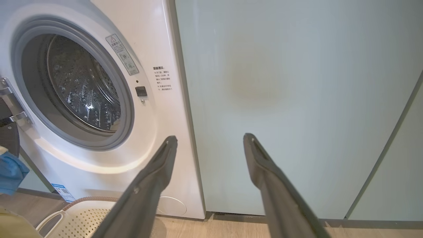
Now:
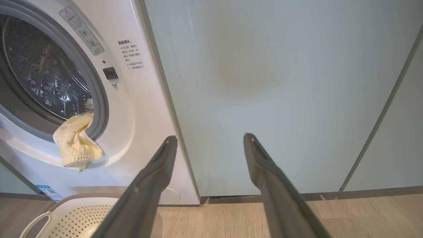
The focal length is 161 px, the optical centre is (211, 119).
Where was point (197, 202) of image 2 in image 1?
[202, 216]
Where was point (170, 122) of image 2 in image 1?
[187, 137]
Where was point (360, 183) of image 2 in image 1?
[365, 212]
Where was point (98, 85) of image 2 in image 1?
[129, 100]
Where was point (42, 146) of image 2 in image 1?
[65, 148]
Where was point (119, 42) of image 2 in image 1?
[154, 67]
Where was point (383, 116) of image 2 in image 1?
[387, 148]
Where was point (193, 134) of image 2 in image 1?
[207, 151]
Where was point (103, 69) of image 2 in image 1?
[136, 87]
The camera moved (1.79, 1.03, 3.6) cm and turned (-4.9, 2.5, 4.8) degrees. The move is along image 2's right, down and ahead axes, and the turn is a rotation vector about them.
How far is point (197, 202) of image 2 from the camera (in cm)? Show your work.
Match in image 1: (202, 216)
Lens distortion: small
Corrected for the turn = (202, 216) rotated by (4.9, -2.5, -4.8) degrees = (203, 199)
Parallax in x = 203 - 197 = 6 px, too small to triangulate
Depth: about 53.2 cm
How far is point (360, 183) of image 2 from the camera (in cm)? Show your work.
Match in image 1: (365, 212)
Lens distortion: too large to triangulate
Depth: about 43.2 cm
